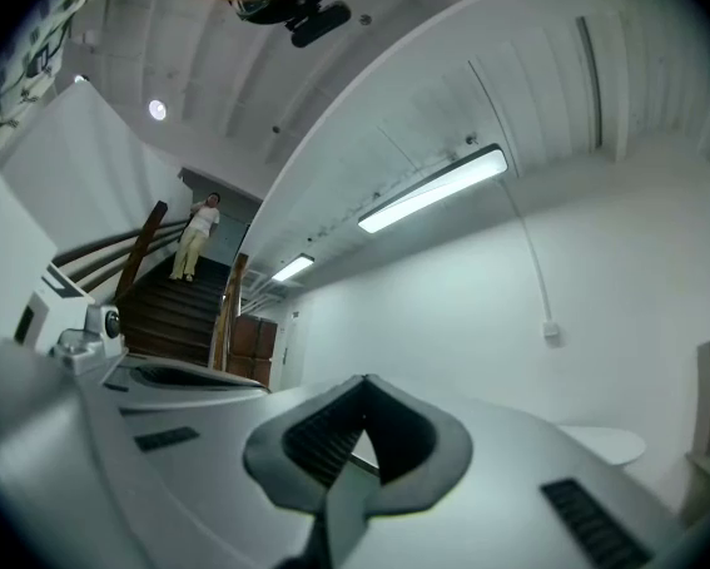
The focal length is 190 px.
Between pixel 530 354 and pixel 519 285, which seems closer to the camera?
pixel 530 354

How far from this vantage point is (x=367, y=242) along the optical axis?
243.9 centimetres

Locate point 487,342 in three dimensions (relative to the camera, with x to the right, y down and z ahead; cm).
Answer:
(88.6, 40.1, 107.4)

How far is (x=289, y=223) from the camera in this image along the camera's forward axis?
220.7 cm

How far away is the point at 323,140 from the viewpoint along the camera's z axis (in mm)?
991

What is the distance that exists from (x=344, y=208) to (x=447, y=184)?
1.111 meters

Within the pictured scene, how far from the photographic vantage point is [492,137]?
92.8 centimetres

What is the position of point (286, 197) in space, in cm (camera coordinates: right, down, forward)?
(-59.4, -73.6, 148.0)

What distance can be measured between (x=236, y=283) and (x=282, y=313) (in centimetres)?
193.8

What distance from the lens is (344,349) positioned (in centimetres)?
216.5

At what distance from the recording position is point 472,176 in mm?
930

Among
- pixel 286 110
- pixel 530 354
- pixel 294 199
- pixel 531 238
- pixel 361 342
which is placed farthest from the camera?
pixel 286 110

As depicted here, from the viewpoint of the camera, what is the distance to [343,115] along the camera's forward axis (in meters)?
0.832

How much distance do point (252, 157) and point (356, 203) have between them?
14.588 ft

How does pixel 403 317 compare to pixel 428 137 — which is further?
pixel 403 317

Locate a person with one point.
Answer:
[195, 237]

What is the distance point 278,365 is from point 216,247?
11.232 feet

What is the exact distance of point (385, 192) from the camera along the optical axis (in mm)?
1618
